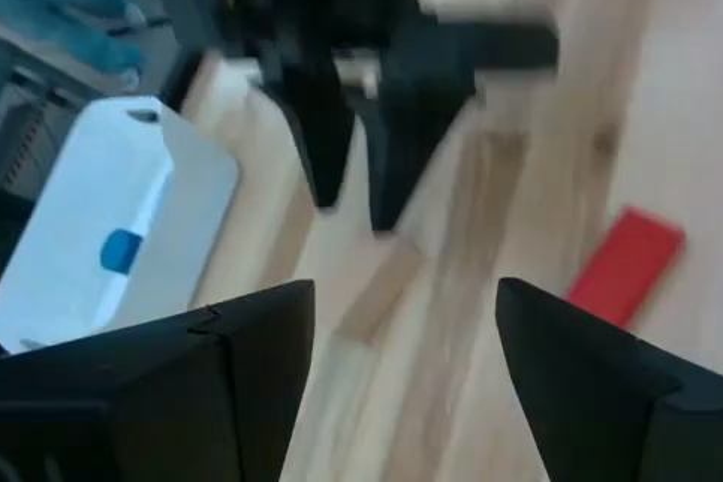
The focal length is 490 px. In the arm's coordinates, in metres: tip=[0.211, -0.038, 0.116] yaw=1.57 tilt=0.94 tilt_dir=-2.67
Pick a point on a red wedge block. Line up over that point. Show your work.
Red wedge block: pixel (635, 255)
Spot straight below the gripper: (551, 378)
Error right in the image ≈ 0.046 m
Error up in the image ≈ 0.045 m
Image right, in the arm's axes = (cos(yaw), sin(yaw)) = (cos(1.57), sin(1.57)) = (0.001, 1.000)
Image up, in the arm's axes = (-sin(yaw), cos(yaw)) = (-1.000, 0.001)
Move = error right * image right + error up * image up = 0.046 * (0.001, 1.000) + 0.045 * (-1.000, 0.001) = (-0.045, 0.046) m
Goal = tip + move = (0.211, -0.038) + (-0.045, 0.046) = (0.166, 0.008) m
Length of the move = sqrt((-0.045)^2 + 0.046^2) = 0.064 m
Already lined up (within 0.02 m)? 0.064 >= 0.02, so no
